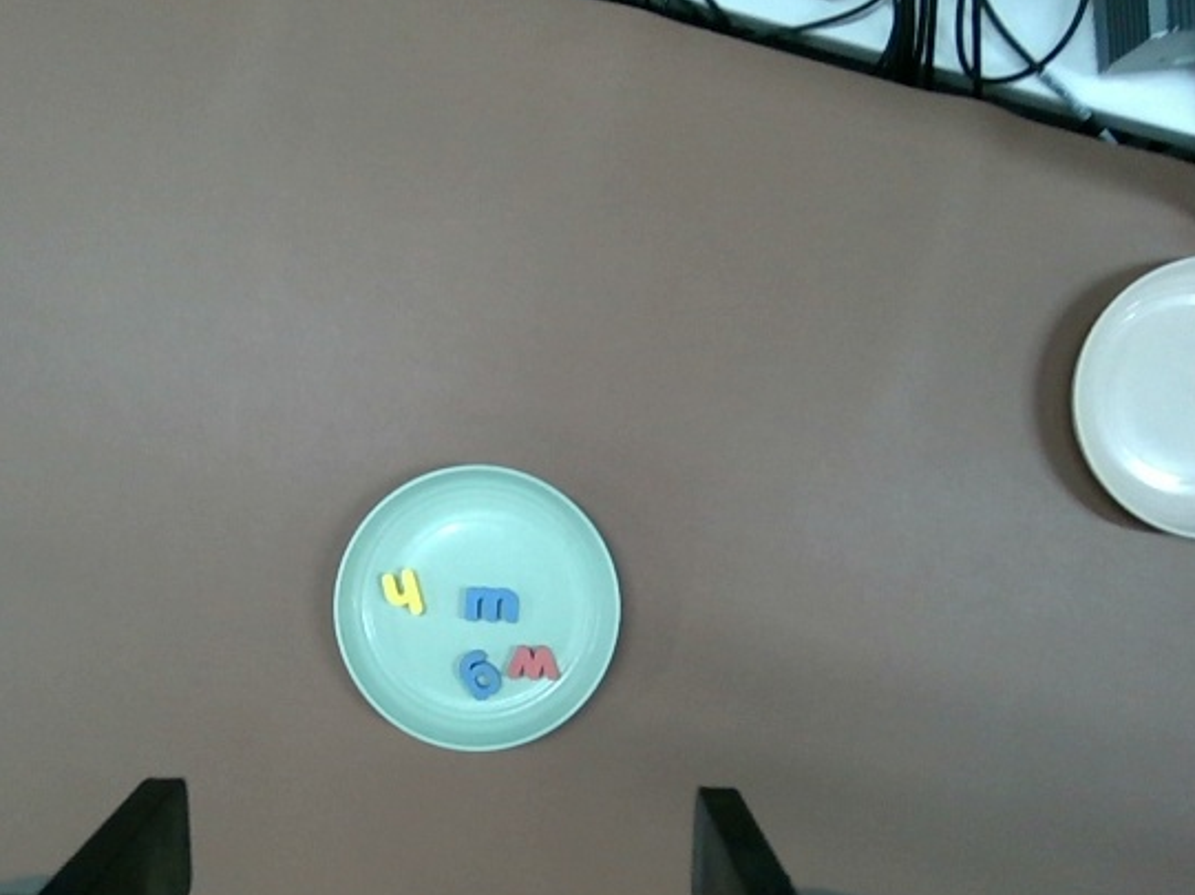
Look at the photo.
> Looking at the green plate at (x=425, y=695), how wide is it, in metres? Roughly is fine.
Just about 0.20 m.
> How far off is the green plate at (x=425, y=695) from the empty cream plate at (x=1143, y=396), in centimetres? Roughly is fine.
Around 56 cm.
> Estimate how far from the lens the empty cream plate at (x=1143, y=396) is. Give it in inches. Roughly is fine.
Approximately 24 in.
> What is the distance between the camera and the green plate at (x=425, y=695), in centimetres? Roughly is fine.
Looks like 62 cm.
